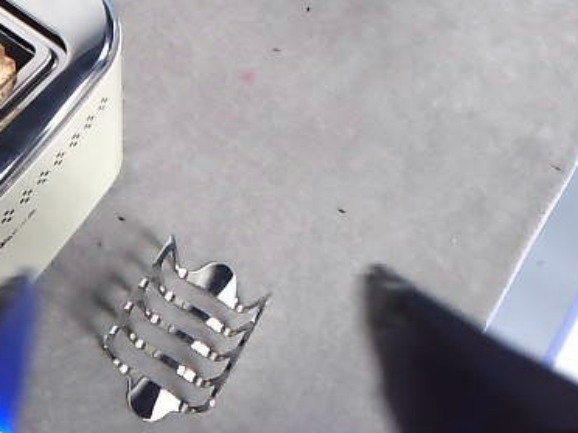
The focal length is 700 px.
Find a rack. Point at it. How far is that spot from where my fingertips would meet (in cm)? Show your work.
Where the fingertips would meet: pixel (199, 290), depth ≈ 13.3 cm
Rack: pixel (185, 328), depth ≈ 48.7 cm
Forward = object depth − fingertip depth = 48.7 − 13.3 = 35.4 cm
Right of the fingertips ≈ -1.0 cm
Down from the fingertips ≈ 9.7 cm
Total distance = √(forward² + right² + down²) = √(35.4² + (-1.0)² + 9.7²) = 36.7 cm
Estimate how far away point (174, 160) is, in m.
0.543
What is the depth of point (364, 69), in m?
0.593
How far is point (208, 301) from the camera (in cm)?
49.6
